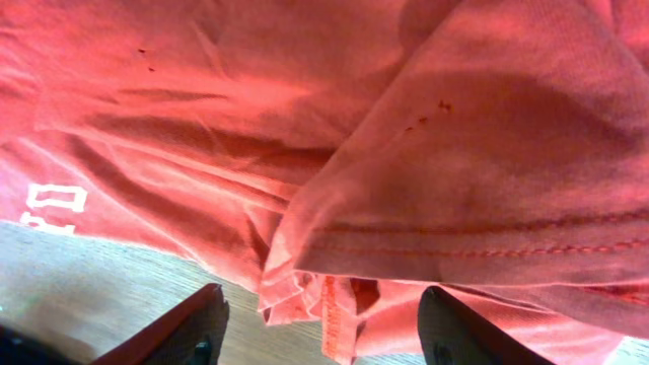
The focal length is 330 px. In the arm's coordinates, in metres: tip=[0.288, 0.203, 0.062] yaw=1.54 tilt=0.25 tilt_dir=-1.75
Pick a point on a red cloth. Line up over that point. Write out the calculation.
Red cloth: at (359, 150)
Where the gripper would land: (327, 283)
Gap right in the image ≈ 0.005 m
Gap up in the image ≈ 0.035 m
Image right, in the arm's axes = (cos(yaw), sin(yaw)) = (cos(1.54), sin(1.54)) = (0.031, 1.000)
Image up, in the arm's axes = (-sin(yaw), cos(yaw)) = (-1.000, 0.031)
Move = gap right × image right + gap up × image up = 0.005 × (0.031, 1.000) + 0.035 × (-1.000, 0.031) = (-0.035, 0.006) m
Target = tip + move = (0.288, 0.203) + (-0.035, 0.006) = (0.253, 0.209) m
Distance to move = √((-0.035)² + 0.006²) = 0.036 m
Lined up to begin with (within 0.02 m)? 0.036 ≥ 0.02, so no
